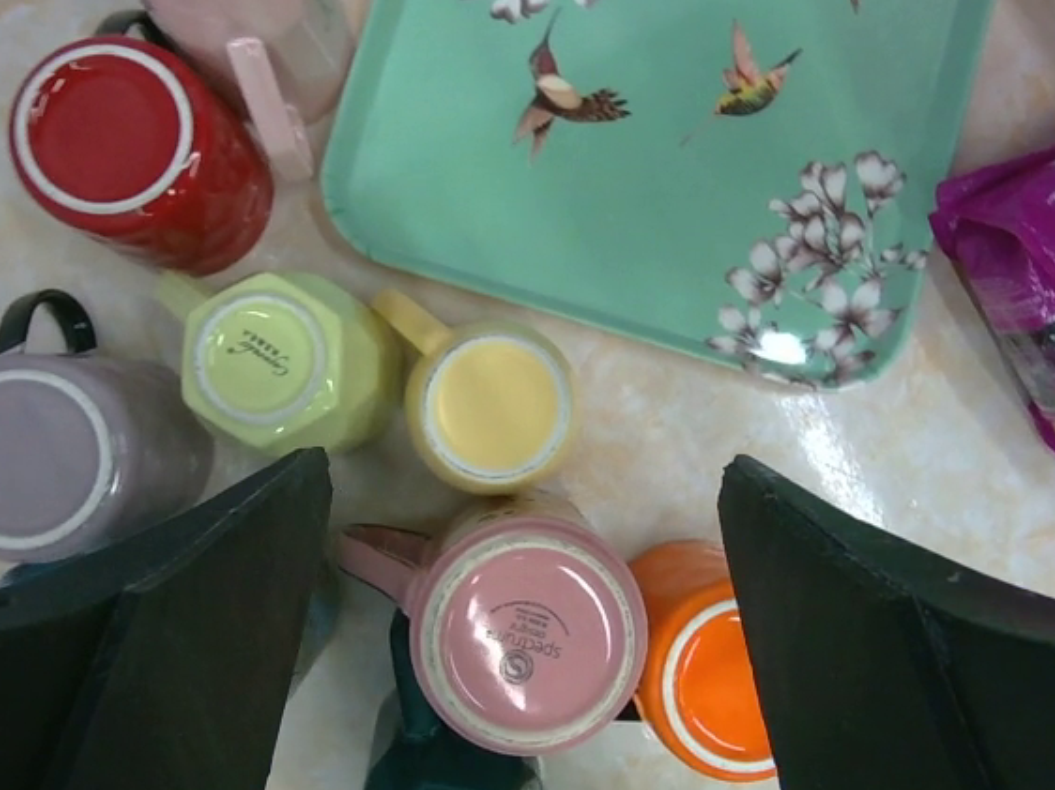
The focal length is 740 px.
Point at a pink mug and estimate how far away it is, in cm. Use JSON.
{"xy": [528, 618], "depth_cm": 26.1}
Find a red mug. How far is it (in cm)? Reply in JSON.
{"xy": [126, 145], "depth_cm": 29.1}
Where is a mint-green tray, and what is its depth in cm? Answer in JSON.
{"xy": [761, 246], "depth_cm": 38.4}
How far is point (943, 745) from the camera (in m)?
0.07
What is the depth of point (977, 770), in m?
0.06
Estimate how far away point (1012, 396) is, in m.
0.39
